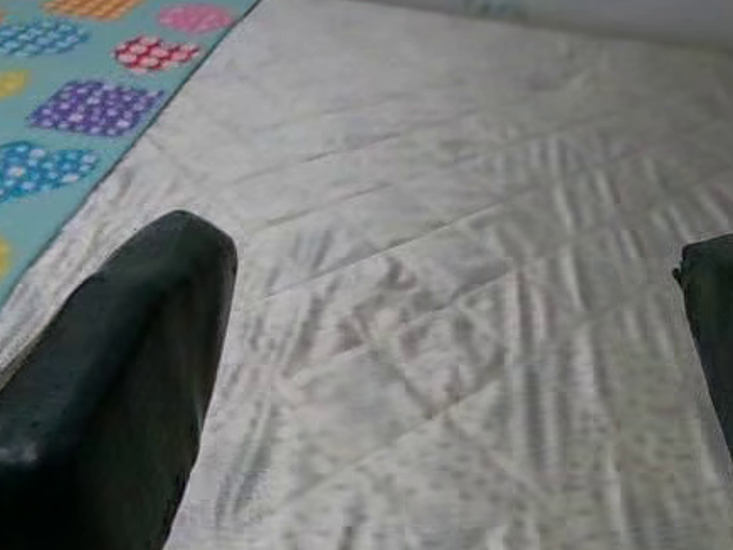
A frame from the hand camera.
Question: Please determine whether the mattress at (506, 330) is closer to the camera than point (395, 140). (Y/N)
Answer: Y

